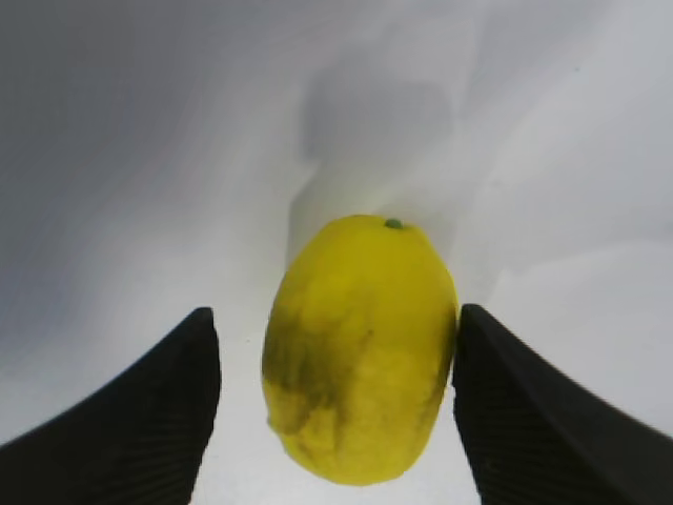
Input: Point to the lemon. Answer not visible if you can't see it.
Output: x=358, y=346
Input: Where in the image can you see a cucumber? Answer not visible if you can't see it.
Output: not visible
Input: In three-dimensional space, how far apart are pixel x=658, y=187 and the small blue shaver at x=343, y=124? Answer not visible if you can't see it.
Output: not visible
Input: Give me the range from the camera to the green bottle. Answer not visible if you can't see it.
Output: not visible
